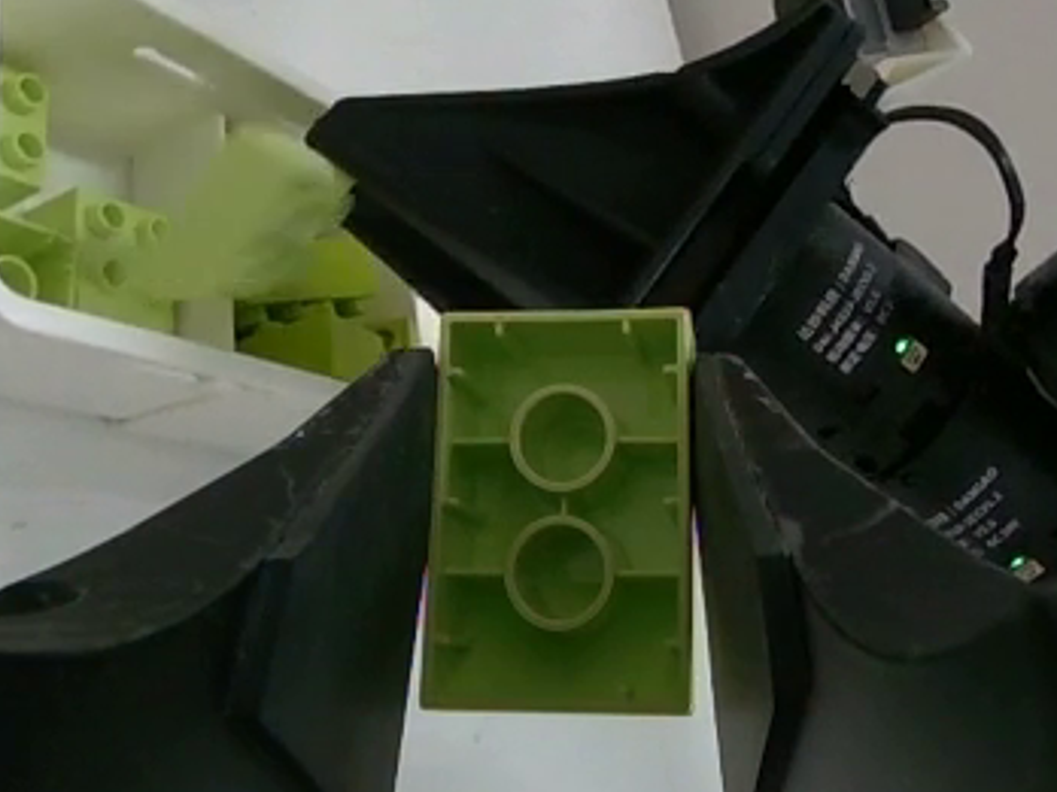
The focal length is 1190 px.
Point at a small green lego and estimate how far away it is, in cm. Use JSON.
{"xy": [557, 572], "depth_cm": 14.0}
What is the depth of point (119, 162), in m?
0.345
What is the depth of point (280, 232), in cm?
29.4
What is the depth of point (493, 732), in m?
0.428
